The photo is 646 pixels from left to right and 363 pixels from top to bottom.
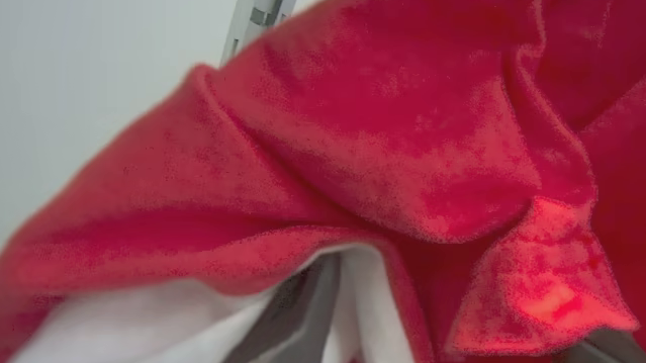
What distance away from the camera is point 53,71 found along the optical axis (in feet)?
2.008

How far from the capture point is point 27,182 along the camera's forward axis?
0.648m

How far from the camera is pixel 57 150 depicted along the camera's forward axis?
65.4 cm

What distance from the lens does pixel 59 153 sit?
658 millimetres

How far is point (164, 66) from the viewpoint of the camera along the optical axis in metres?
0.696

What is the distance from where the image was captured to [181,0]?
67.5 centimetres

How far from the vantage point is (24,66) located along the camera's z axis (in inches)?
23.26

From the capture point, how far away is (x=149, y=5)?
2.135 feet

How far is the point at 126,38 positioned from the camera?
0.651m
